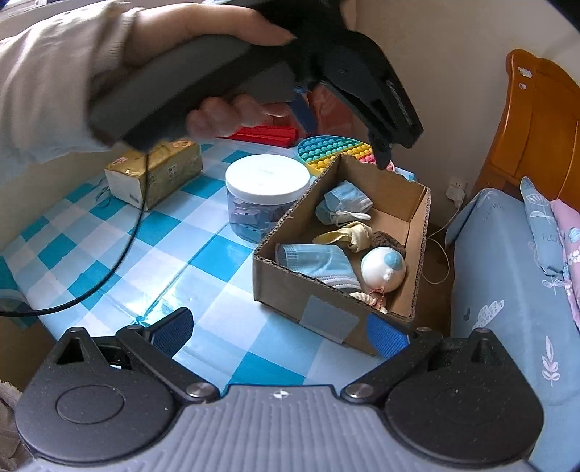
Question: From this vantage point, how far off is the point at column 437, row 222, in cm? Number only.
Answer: 119.3

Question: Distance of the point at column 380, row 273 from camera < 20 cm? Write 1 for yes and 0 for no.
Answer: 0

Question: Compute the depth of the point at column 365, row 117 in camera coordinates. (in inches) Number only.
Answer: 6.3

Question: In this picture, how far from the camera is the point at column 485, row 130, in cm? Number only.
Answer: 80.3

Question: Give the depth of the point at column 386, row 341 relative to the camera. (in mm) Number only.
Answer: 107

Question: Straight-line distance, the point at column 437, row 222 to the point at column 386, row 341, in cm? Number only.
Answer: 133.0

